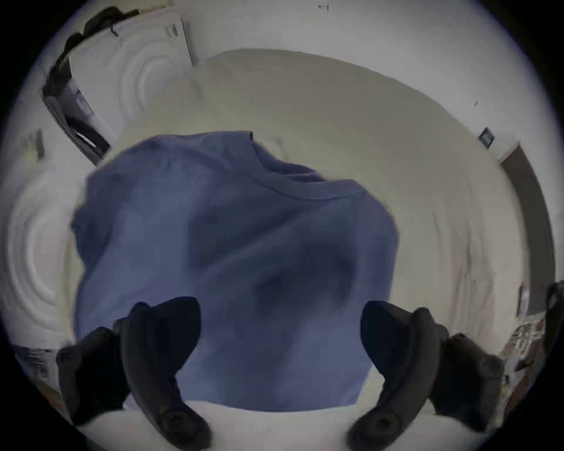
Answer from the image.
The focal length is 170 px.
From where the picture was taken, the point at (284, 119) is about 23.0 cm away.
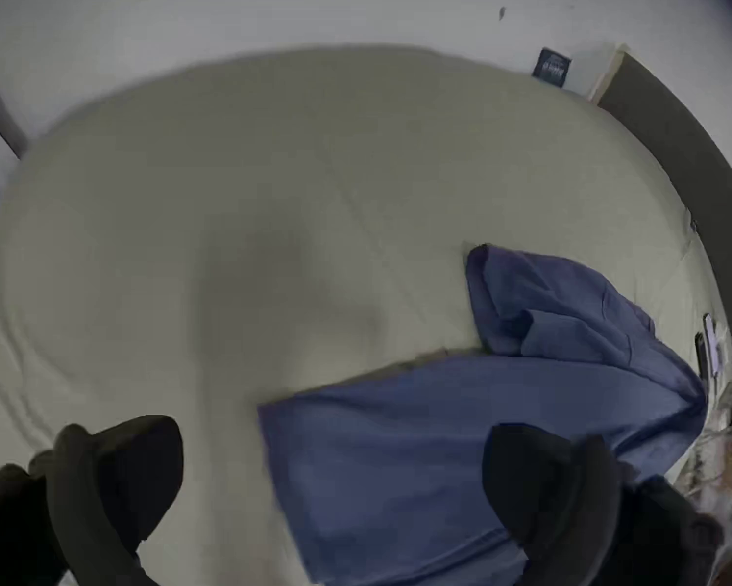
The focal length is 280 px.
From where the picture was taken, the point at (423, 98) is about 40.7 cm away.
